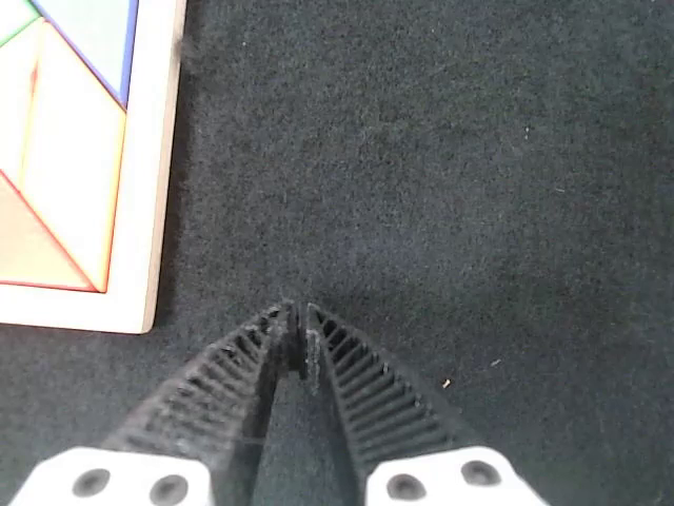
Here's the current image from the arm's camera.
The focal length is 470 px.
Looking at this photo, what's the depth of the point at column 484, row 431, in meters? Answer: The depth is 0.158 m.
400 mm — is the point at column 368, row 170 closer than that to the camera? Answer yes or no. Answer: Yes.
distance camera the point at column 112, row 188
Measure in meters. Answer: 0.165 m.
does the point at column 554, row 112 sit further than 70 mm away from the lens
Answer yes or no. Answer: Yes.
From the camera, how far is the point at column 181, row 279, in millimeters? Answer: The camera is 166 mm from the point at column 181, row 279.
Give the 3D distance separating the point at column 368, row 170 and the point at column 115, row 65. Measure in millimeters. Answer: Around 95 mm.
